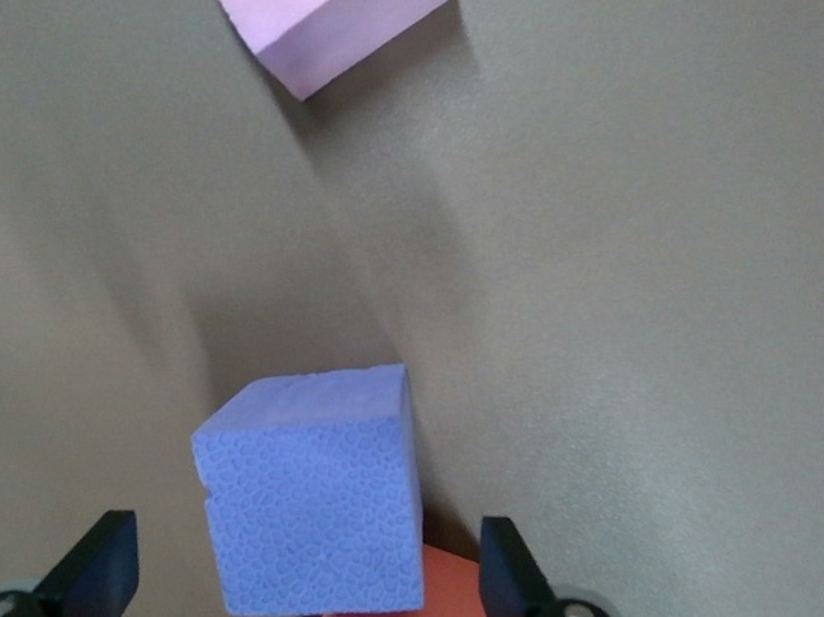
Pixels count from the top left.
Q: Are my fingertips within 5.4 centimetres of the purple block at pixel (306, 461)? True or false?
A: true
